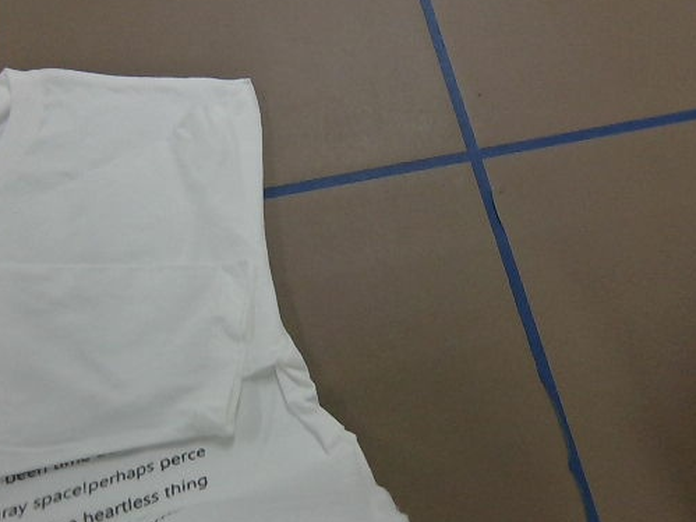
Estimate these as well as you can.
Which would the camera see as farther away: the surface at (592, 14) or the surface at (477, 302)?
the surface at (592, 14)

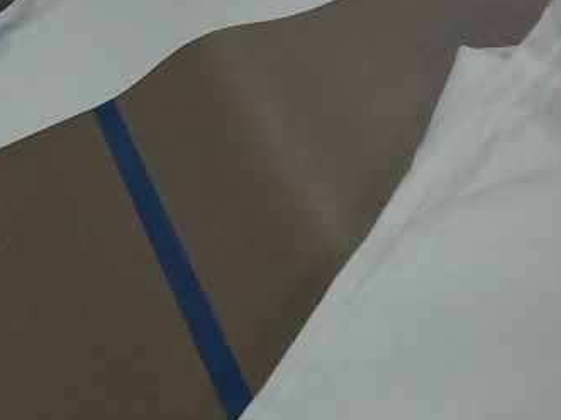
Which would the camera see as farther away: the surface at (188, 324) or the surface at (288, 117)?
the surface at (288, 117)

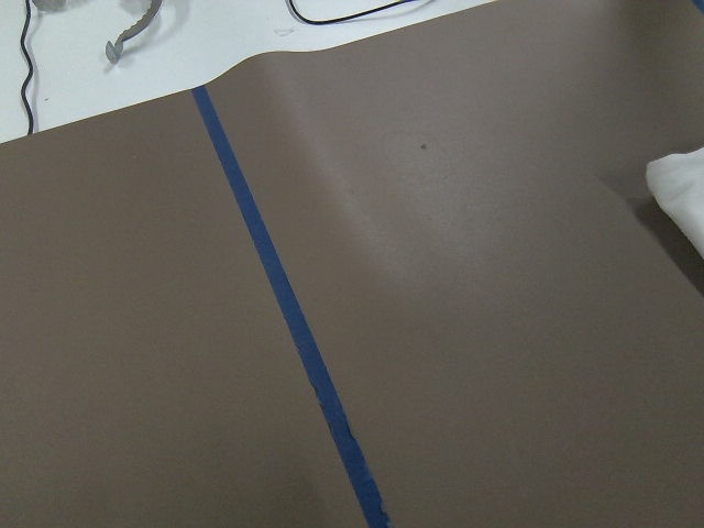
Which would the camera see as farther away: the surface at (216, 187) or the surface at (642, 366)?
the surface at (216, 187)

